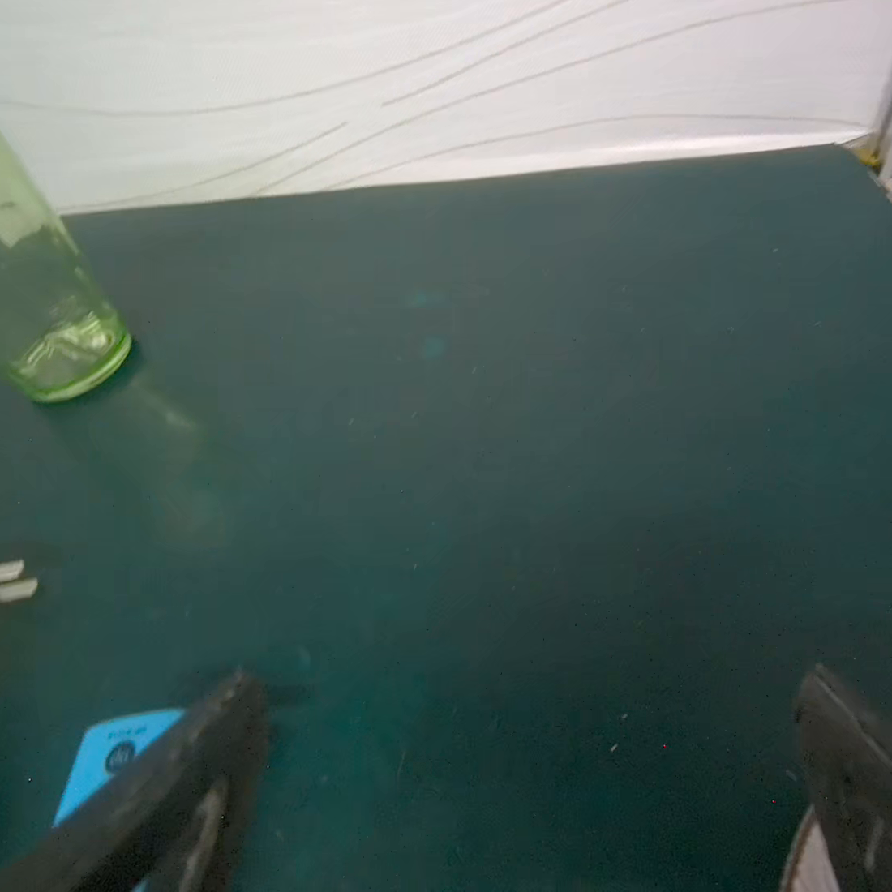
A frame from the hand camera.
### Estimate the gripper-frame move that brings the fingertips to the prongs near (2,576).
left by 23 cm, down by 9 cm, forward by 12 cm

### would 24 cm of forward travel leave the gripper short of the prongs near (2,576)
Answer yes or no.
no

